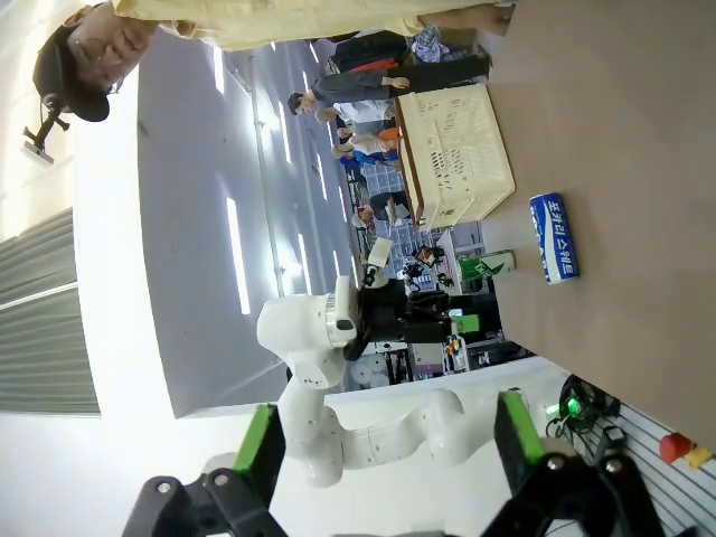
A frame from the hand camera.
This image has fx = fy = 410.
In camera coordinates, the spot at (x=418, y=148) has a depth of 0.79 meters.
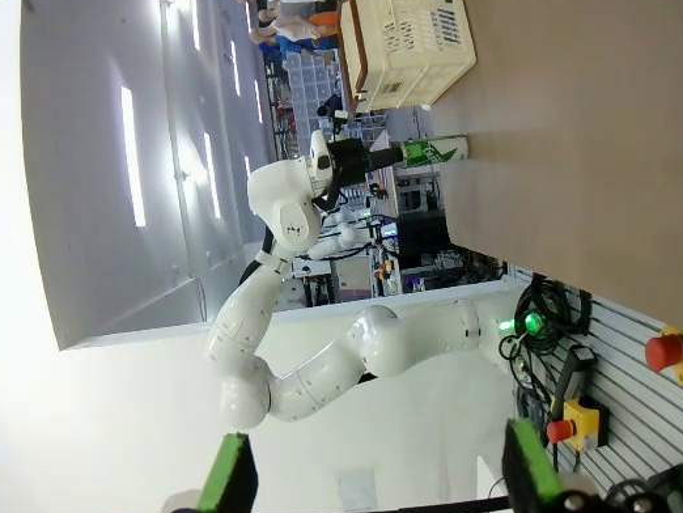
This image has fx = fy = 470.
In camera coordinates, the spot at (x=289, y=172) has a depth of 0.89 meters.
